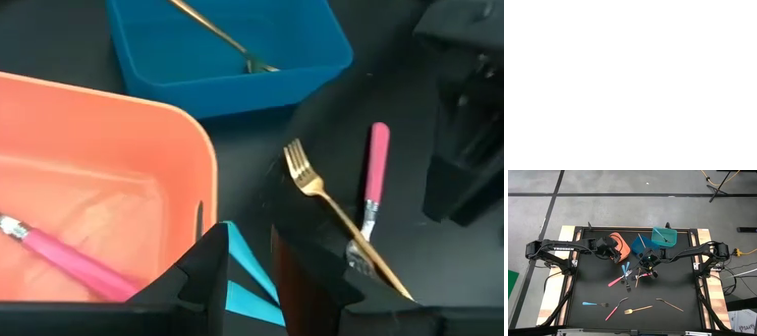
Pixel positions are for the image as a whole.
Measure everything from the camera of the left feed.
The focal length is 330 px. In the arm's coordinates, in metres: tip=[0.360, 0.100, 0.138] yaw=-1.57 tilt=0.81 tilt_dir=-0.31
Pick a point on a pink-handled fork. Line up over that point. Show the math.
Pink-handled fork: at (2, 225)
Where the gripper would land: (173, 282)
Error right in the image ≈ -0.112 m
Error up in the image ≈ 0.030 m
Image right, in the arm's axes = (cos(yaw), sin(yaw)) = (cos(-1.57), sin(-1.57)) = (0.001, -1.000)
Image up, in the arm's axes = (-sin(yaw), cos(yaw)) = (1.000, 0.001)
Move = error right * image right + error up * image up = -0.112 * (0.001, -1.000) + 0.030 * (1.000, 0.001) = (0.030, 0.112) m
Target = tip + move = (0.360, 0.100) + (0.030, 0.112) = (0.390, 0.212) m
Distance to move = sqrt(0.030^2 + 0.112^2) = 0.116 m
Already lined up (within 0.02 m)? 0.116 >= 0.02, so no
